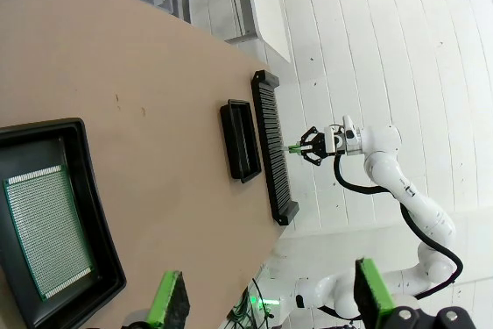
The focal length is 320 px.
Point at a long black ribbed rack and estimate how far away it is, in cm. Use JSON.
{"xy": [285, 208], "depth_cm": 102.2}
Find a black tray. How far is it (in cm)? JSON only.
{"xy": [31, 147], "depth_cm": 23.7}
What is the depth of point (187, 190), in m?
0.52
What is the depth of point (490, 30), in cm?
164.9
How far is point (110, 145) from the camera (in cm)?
35.3
